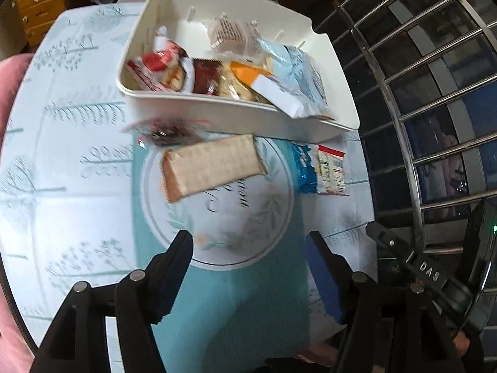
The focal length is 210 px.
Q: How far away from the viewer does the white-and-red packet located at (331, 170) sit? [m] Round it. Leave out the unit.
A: 0.33
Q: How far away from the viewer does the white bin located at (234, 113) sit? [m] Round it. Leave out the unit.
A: 0.21
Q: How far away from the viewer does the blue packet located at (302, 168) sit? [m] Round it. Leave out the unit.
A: 0.31
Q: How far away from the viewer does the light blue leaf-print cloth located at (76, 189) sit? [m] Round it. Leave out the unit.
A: 0.19
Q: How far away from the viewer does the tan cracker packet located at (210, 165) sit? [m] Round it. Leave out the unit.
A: 0.25
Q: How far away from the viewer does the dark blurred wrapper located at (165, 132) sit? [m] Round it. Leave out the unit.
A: 0.22
